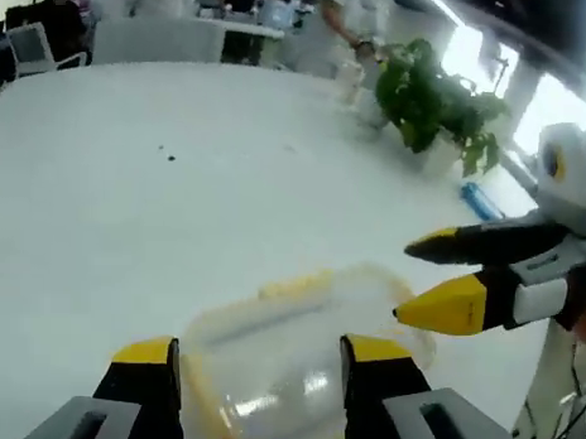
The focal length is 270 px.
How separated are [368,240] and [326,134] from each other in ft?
1.02

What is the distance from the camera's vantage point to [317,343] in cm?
22.6

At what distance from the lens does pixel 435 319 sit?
11.7cm

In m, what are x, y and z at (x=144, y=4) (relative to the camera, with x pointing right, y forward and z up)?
(-1.076, 1.311, 1.669)

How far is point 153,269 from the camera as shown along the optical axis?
0.744ft

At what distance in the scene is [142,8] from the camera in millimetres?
1332

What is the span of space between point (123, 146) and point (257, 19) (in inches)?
153.28

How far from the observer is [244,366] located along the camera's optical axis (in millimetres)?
192

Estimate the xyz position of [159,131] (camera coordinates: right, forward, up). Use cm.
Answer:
(-22.1, 39.3, 14.8)

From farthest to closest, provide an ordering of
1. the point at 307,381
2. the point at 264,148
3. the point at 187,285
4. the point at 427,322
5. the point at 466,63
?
the point at 466,63 → the point at 264,148 → the point at 187,285 → the point at 307,381 → the point at 427,322

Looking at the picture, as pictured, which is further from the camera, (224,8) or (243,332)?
(224,8)

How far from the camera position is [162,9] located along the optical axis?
1.38 metres

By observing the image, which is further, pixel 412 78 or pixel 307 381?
pixel 412 78

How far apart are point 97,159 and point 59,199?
0.09m

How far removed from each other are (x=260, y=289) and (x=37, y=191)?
12.32 inches

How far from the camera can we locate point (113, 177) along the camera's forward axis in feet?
0.94

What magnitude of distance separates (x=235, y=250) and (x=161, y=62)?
79.8 centimetres

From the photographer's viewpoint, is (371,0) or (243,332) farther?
(371,0)

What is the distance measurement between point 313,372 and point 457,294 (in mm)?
145

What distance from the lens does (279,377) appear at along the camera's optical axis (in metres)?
0.19

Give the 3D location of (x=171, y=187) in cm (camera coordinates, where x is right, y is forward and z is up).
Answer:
(-15.3, 31.2, 4.1)

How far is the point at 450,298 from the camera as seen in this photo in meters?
0.12

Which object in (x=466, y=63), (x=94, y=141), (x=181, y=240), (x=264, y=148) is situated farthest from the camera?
(x=466, y=63)
